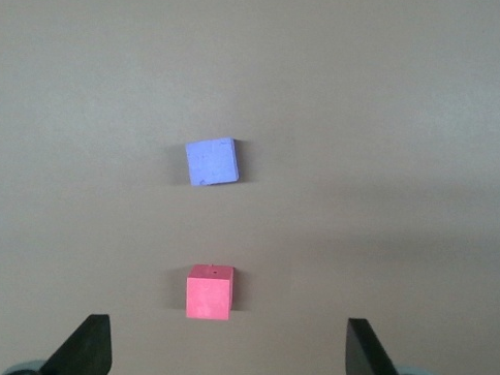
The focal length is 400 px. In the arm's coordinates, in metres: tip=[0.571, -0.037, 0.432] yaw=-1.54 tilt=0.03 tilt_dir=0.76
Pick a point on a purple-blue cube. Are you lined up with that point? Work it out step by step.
Purple-blue cube: pixel (213, 163)
Spot straight below the gripper: (254, 212)
Offset right in the picture ≈ -0.052 m
Offset up in the picture ≈ 0.074 m
Picture right, in the arm's axes = (cos(yaw), sin(yaw)) = (cos(-1.54), sin(-1.54)) = (0.031, -1.000)
Picture up, in the arm's axes = (-sin(yaw), cos(yaw)) = (1.000, 0.031)
Move = offset right × picture right + offset up × picture up = -0.052 × (0.031, -1.000) + 0.074 × (1.000, 0.031) = (0.072, 0.054) m
New position = tip + move = (0.571, -0.037) + (0.072, 0.054) = (0.643, 0.017) m
Length of the move = √(0.072² + 0.054²) = 0.090 m
Lined up (within 0.02 m)? 0.090 ≥ 0.02, so no
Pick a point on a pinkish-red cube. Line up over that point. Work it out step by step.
Pinkish-red cube: pixel (208, 282)
Spot straight below the gripper: (254, 212)
Offset right in the picture ≈ -0.065 m
Offset up in the picture ≈ -0.090 m
Picture right, in the arm's axes = (cos(yaw), sin(yaw)) = (cos(-1.54), sin(-1.54)) = (0.031, -1.000)
Picture up, in the arm's axes = (-sin(yaw), cos(yaw)) = (1.000, 0.031)
Move = offset right × picture right + offset up × picture up = -0.065 × (0.031, -1.000) + (-0.090) × (1.000, 0.031) = (-0.092, 0.062) m
New position = tip + move = (0.571, -0.037) + (-0.092, 0.062) = (0.479, 0.025) m
Length of the move = √((-0.092)² + 0.062²) = 0.111 m
Lined up before moving (within 0.02 m)? 0.111 ≥ 0.02, so no
